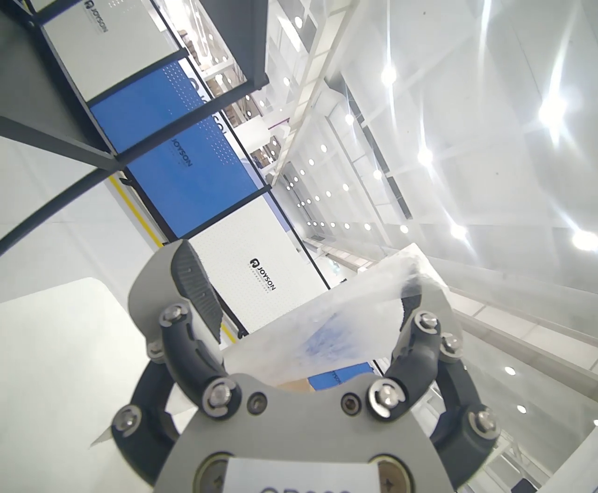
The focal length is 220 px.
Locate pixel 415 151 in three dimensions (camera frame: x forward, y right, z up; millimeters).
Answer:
(7912, 3938, 3413)

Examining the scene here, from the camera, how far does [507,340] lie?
721.7 centimetres

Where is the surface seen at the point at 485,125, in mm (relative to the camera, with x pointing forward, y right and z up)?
(5641, 4779, 3237)

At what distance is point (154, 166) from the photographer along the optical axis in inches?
79.98

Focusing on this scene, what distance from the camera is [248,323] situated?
95.14 inches

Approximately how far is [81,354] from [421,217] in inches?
411.29

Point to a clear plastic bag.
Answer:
(326, 327)

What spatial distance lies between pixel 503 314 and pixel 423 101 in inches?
306.24

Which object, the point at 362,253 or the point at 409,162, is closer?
the point at 409,162

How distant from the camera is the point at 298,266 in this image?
2.431 m

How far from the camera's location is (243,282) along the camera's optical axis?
234.8cm

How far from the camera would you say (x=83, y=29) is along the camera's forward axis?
5.585ft

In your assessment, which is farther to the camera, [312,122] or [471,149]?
[312,122]

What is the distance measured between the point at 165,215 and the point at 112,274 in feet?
3.196

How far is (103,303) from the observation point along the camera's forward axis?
38.5cm

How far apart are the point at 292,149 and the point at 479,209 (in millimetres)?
9552

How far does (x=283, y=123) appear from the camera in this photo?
11.505 m
